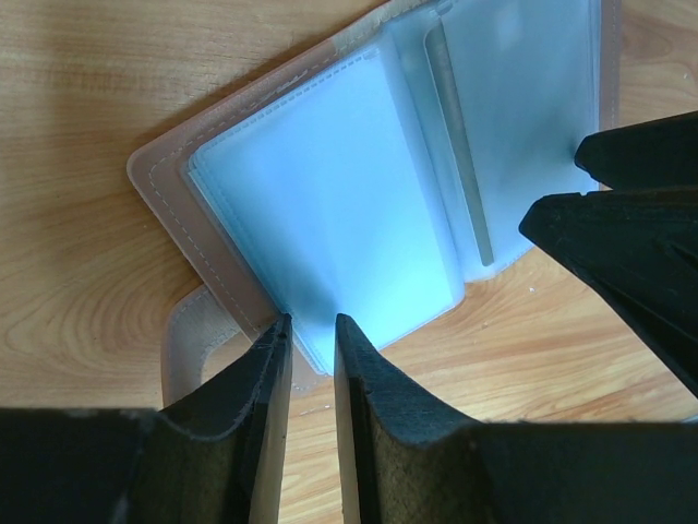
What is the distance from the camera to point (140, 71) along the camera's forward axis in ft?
0.331

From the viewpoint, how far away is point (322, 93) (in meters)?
0.114

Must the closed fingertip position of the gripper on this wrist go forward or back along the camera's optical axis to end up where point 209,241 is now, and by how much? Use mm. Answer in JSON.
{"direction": "back", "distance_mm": 25}

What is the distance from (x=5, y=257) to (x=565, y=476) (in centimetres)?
11.8

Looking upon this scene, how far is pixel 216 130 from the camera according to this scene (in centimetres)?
11.2

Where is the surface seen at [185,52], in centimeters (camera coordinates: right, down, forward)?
(-3.7, -4.7, 10.4)

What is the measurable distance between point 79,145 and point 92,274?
3.2 centimetres

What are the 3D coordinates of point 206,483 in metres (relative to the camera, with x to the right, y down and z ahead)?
(-0.014, 0.021, 0.044)

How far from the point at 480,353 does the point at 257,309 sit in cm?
12.2

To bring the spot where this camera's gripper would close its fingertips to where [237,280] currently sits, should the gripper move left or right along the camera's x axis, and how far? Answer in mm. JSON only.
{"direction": "left", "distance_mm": 20}

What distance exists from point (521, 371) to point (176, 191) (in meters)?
0.201

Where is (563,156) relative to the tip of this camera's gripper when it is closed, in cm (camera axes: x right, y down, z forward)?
(8.4, -5.5, 1.6)

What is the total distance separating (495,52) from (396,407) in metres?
0.103

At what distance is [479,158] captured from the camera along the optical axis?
14.8 centimetres

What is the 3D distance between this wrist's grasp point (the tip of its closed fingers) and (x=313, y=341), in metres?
0.008

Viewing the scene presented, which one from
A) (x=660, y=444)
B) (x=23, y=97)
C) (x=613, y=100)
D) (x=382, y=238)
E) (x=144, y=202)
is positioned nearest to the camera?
(x=660, y=444)

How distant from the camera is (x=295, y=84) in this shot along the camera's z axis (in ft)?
0.378

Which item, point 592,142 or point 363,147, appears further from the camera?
point 592,142

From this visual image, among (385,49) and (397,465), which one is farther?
(385,49)

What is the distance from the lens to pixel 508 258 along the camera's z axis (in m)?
0.176

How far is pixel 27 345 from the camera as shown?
0.114 m

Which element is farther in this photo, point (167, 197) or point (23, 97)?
point (167, 197)

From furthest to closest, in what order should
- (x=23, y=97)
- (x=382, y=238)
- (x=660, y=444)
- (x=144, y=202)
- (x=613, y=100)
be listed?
1. (x=613, y=100)
2. (x=382, y=238)
3. (x=144, y=202)
4. (x=23, y=97)
5. (x=660, y=444)

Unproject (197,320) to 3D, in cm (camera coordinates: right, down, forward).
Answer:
(-4.4, 1.7, 13.3)

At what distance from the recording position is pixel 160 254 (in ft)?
0.399

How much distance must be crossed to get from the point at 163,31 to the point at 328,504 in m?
0.200

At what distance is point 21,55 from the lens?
89 mm
